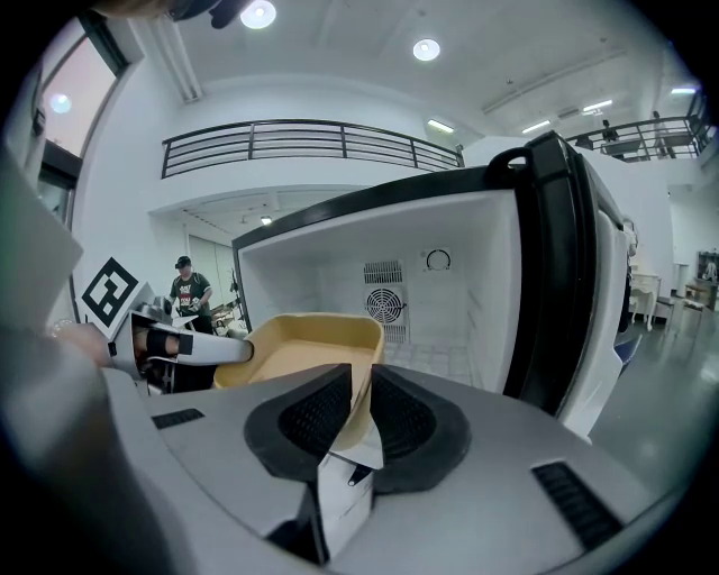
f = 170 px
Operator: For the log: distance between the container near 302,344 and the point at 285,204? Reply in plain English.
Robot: approx 3.80 m
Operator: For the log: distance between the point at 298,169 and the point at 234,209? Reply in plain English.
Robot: approx 1.76 m
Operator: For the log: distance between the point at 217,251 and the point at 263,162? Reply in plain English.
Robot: approx 3.25 m
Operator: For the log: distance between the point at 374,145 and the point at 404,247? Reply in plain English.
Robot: approx 3.49 m
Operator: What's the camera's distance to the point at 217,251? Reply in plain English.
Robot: It's about 3.82 m away.
